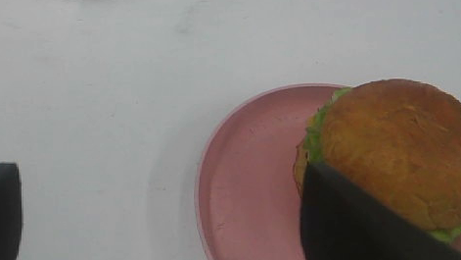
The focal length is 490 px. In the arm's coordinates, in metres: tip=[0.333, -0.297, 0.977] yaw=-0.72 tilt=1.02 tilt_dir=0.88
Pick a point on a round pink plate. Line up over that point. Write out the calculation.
Round pink plate: pixel (251, 186)
Spot straight below the gripper: below the image
Offset right in the image ≈ 0.065 m
Offset up in the image ≈ 0.113 m
Image right, in the arm's axes = (cos(yaw), sin(yaw)) = (cos(-0.72), sin(-0.72)) = (0.752, -0.659)
Image up, in the arm's axes = (-sin(yaw), cos(yaw)) = (0.659, 0.752)
Move = offset right × image right + offset up × image up = 0.065 × (0.752, -0.659) + 0.113 × (0.659, 0.752) = (0.123, 0.042) m
Target = tip + move = (0.333, -0.297) + (0.123, 0.042) = (0.456, -0.255) m
Distance to move = √(0.123² + 0.042²) = 0.130 m
Lined up before moving (within 0.02 m)? 0.130 ≥ 0.02, so no
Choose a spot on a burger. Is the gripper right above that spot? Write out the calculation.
Burger: pixel (396, 137)
Spot straight below the gripper: below the image
Offset right in the image ≈ 0.135 m
Offset up in the image ≈ 0.096 m
Image right, in the arm's axes = (cos(yaw), sin(yaw)) = (cos(-0.72), sin(-0.72)) = (0.752, -0.659)
Image up, in the arm's axes = (-sin(yaw), cos(yaw)) = (0.659, 0.752)
Move = offset right × image right + offset up × image up = 0.135 × (0.752, -0.659) + 0.096 × (0.659, 0.752) = (0.165, -0.017) m
Target = tip + move = (0.333, -0.297) + (0.165, -0.017) = (0.498, -0.314) m
Distance to move = √(0.165² + (-0.017)²) = 0.166 m
Lined up (within 0.02 m)? 0.166 ≥ 0.02, so no
